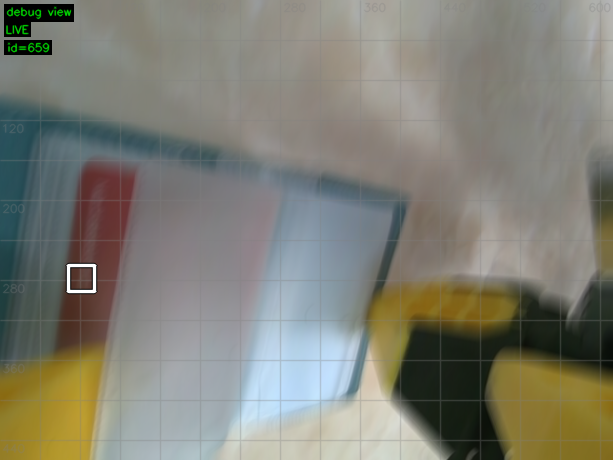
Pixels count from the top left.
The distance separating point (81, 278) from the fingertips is 64 millimeters.
